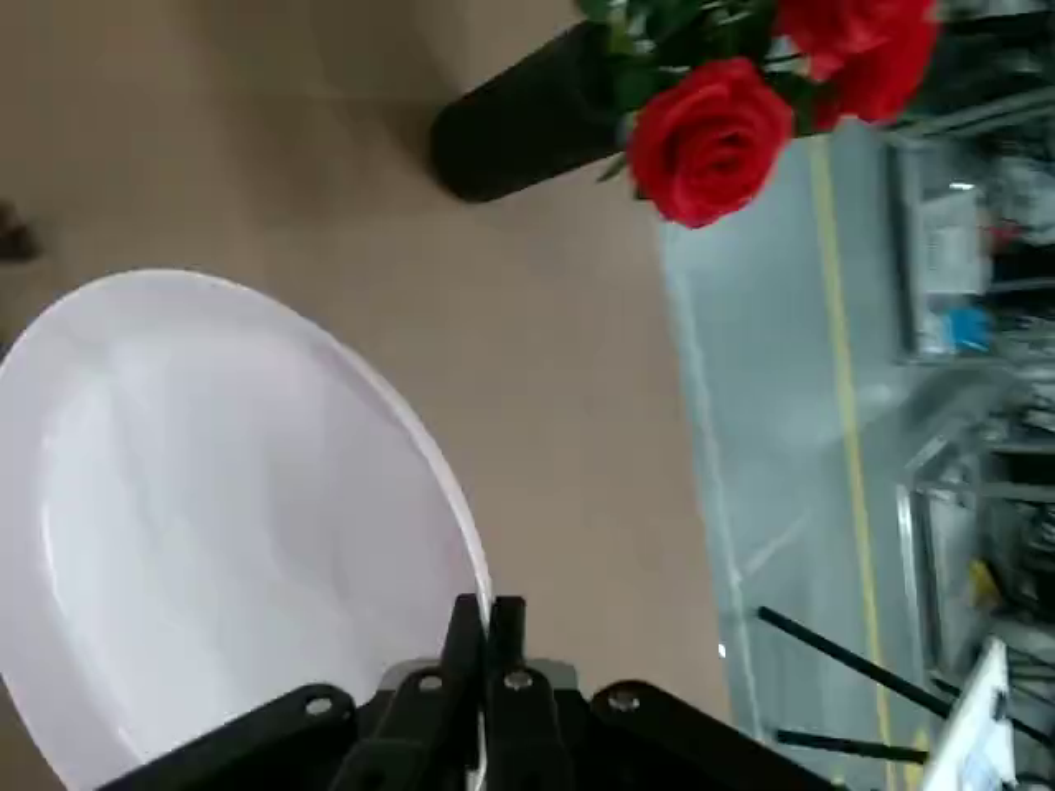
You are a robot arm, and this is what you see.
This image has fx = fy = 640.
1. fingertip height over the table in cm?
39 cm
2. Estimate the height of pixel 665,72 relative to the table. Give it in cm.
23 cm
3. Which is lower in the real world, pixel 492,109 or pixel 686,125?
pixel 492,109
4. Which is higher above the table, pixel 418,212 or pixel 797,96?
pixel 797,96
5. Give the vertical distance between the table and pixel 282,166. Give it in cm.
0 cm
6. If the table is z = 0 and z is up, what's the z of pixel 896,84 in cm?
36 cm
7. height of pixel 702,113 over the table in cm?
30 cm
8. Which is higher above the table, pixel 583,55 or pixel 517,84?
pixel 583,55
